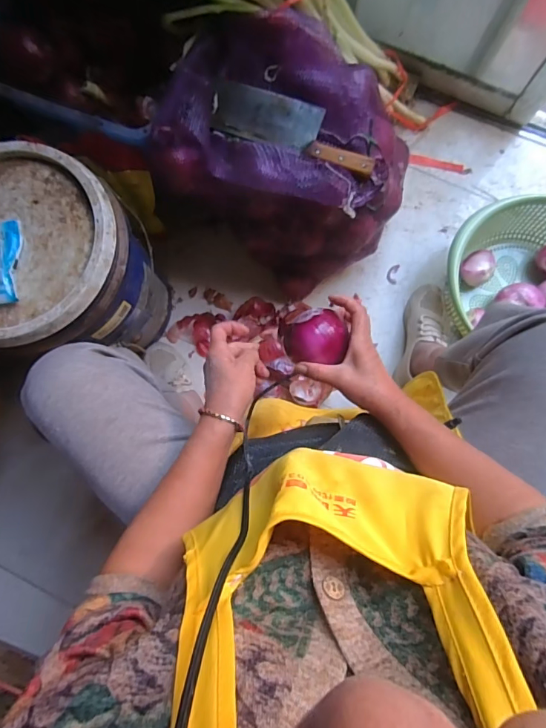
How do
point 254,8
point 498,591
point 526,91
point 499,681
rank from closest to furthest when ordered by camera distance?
point 499,681, point 498,591, point 254,8, point 526,91

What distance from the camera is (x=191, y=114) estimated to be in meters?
0.65

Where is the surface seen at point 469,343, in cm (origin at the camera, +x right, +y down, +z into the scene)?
(29.0, -3.1, 62.5)

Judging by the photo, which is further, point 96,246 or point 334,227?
point 334,227

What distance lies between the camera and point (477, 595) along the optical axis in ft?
0.74

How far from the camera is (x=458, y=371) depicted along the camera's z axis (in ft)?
2.13

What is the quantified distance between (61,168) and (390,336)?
70.2 cm

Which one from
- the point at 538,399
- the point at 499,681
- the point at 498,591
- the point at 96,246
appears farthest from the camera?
the point at 96,246

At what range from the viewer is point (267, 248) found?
2.747 feet

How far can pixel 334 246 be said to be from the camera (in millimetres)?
791

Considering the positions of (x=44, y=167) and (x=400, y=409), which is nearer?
(x=400, y=409)

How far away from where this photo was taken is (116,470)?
48.8 centimetres

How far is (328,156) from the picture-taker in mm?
677

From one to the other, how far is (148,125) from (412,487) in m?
0.66

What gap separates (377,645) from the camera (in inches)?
9.94

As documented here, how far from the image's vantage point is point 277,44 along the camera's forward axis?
675mm

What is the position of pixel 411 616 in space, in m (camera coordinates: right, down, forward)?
(0.082, 0.149, 0.259)

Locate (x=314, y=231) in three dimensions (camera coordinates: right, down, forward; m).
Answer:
(0.074, -0.238, 0.754)

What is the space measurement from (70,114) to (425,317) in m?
0.75

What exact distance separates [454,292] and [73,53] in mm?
806

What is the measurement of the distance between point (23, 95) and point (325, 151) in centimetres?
49.4

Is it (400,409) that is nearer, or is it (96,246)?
(400,409)
